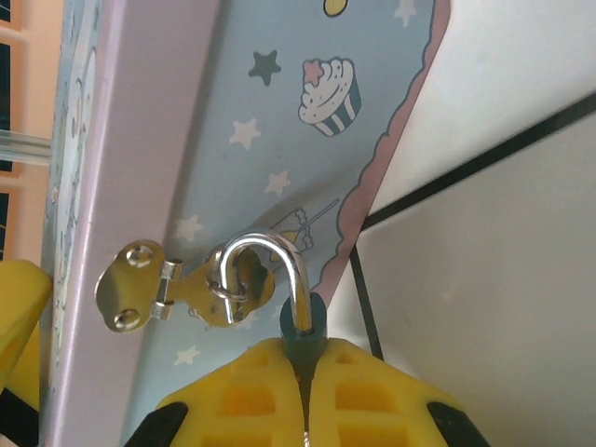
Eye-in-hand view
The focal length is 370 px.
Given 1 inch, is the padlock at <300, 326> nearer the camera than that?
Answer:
no
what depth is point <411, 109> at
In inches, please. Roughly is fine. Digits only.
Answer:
4
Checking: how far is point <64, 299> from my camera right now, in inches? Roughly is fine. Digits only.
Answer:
3
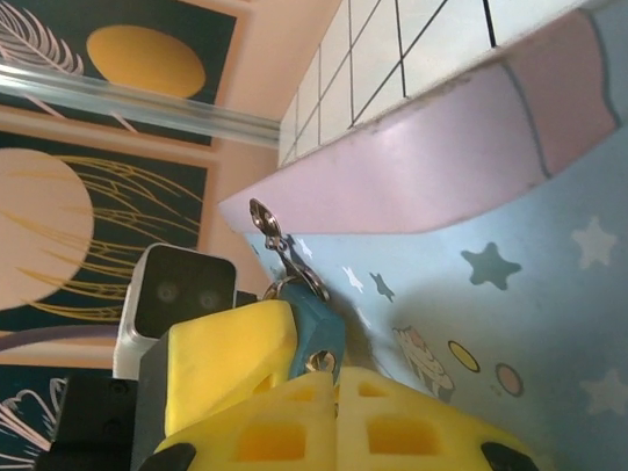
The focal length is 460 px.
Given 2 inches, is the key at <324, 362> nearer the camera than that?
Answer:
no
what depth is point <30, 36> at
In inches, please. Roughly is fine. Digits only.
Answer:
27
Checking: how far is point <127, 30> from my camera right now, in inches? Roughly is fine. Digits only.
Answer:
26
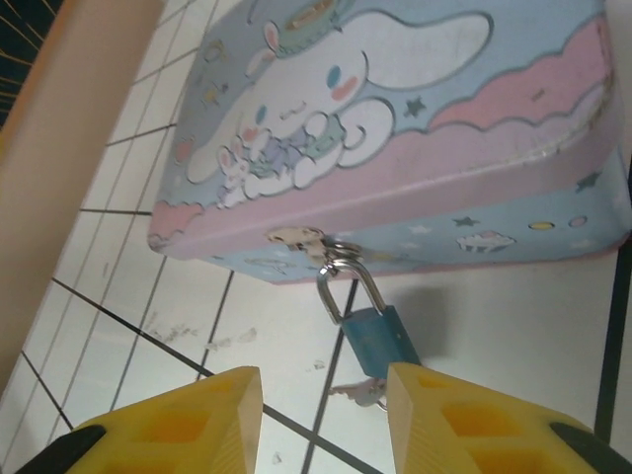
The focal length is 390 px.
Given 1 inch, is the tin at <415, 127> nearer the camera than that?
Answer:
no
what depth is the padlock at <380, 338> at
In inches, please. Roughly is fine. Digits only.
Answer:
5
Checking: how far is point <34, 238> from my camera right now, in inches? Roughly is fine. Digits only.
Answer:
22
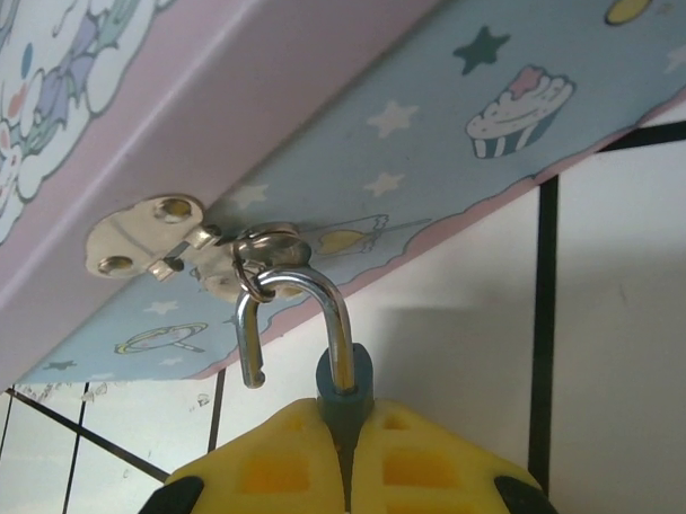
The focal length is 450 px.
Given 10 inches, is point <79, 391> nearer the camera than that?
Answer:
yes
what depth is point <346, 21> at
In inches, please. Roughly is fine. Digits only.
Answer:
2
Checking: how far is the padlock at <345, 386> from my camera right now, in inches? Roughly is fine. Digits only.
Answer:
3
